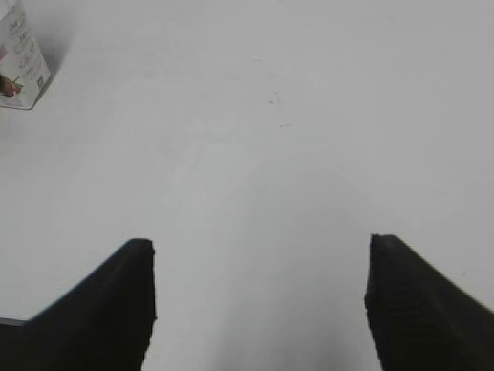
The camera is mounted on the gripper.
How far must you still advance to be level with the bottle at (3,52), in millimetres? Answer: 306 mm
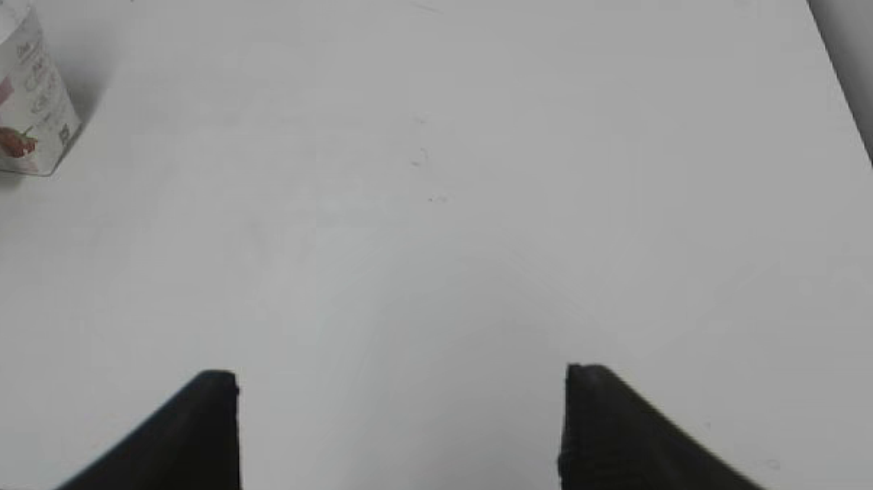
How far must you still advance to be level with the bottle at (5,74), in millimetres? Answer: 302 mm
